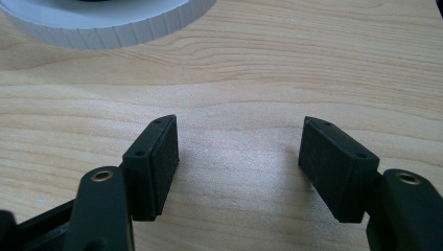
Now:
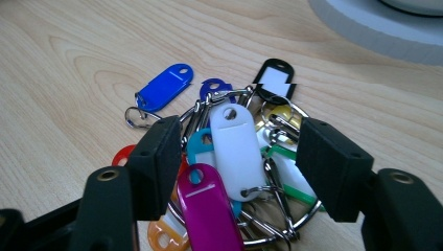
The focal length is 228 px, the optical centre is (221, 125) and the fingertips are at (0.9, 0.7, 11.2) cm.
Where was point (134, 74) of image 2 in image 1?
out of view
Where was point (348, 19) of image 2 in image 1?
[26, 22]
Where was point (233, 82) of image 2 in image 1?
out of view
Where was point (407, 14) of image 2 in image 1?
[83, 1]
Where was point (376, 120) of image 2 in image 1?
[35, 127]
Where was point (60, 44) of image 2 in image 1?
out of view
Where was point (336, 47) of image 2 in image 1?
[22, 52]
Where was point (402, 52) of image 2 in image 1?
[82, 42]
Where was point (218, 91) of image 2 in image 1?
out of view
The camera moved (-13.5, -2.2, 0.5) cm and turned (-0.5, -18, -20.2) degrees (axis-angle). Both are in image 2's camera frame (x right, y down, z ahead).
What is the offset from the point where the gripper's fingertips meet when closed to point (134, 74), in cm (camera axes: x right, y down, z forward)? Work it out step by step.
In image 1: out of view, so can't triangulate
Depth by eye ≈ 16.9 cm
Right of the camera = (x - centre x) * depth / focal length = (134 - 221) * 16.9 / 228 = -6.4 cm
Down from the camera = (y - centre y) * depth / focal length = (74 - 125) * 16.9 / 228 = -3.8 cm
From the fingertips = (right, down, depth) - fingertips = (-6.4, -3.8, 16.9) - (0.9, 0.7, 11.2) = (-7.3, -4.5, 5.7) cm
Would closing now pinch that exact spot? no
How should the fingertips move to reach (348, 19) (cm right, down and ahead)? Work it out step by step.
In image 1: (26, 22)
Lens distortion: small
Corrected for the turn = (26, 22) rotated by (0.5, 18, 20.2) degrees = (162, -4)
Parallax in x = 162 - 348 = -186 px
Pixels from centre = 162 - 221 = -59 px
Depth = (focal length * move right - pixels from centre * move ahead) / parallax = (228 * (-13.5) - (-59) * 0.5) / (-186) = (-3078 - (-29.5)) / (-186) = -3048.5 / (-186) = 16.4 cm
Right of the camera ≈ 9.3 cm
Down from the camera ≈ -7.7 cm
From the fingertips = (right, down, depth) - fingertips = (9.3, -7.7, 16.4) - (0.9, 0.7, 11.2) = (8.4, -8.4, 5.2) cm
Would closing now pinch that exact spot? no
